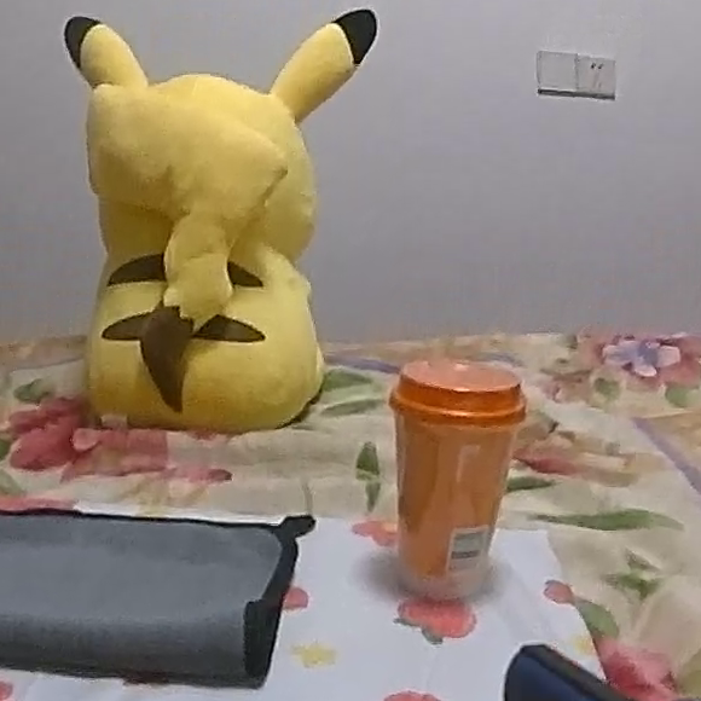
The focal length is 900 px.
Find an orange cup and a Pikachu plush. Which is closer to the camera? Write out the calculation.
Orange cup: at (462, 412), depth ≈ 48.9 cm
Pikachu plush: at (200, 167), depth ≈ 78.3 cm
Comparison: 48.9 < 78.3
Closer: orange cup
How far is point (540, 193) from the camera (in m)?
1.71
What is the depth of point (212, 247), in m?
0.80
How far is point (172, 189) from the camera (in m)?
0.79
